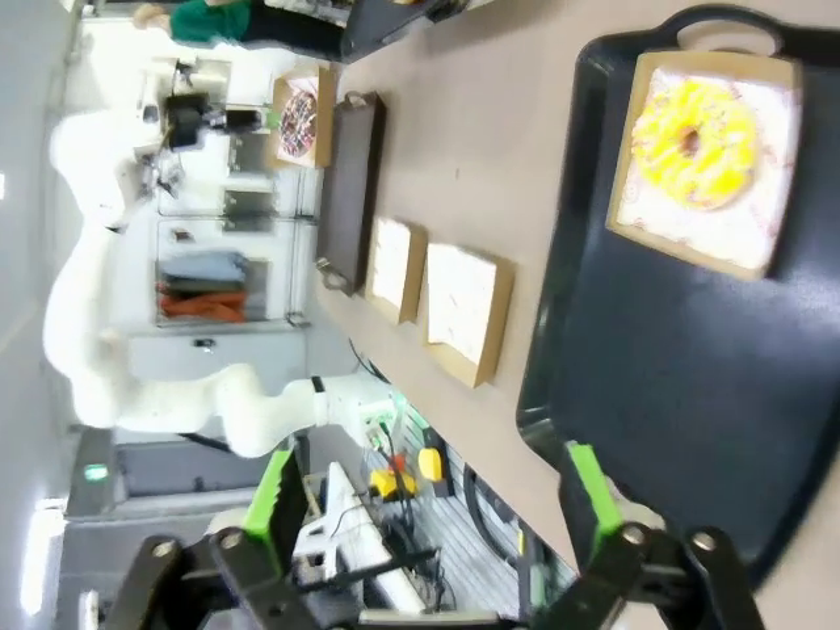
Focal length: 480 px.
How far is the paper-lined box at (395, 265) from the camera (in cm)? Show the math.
Physical size ≈ 15.2 cm
Edge pixels: (389, 320), (401, 222)
Size in pixels = √((401 - 389)² + (320 - 222)²) = 99 px
Distance from the camera = focal length · physical size / size in pixels = 480 · 15.2 / 99 = 73.7 cm
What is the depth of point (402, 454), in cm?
105.1
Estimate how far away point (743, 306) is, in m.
0.272
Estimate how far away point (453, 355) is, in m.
0.587
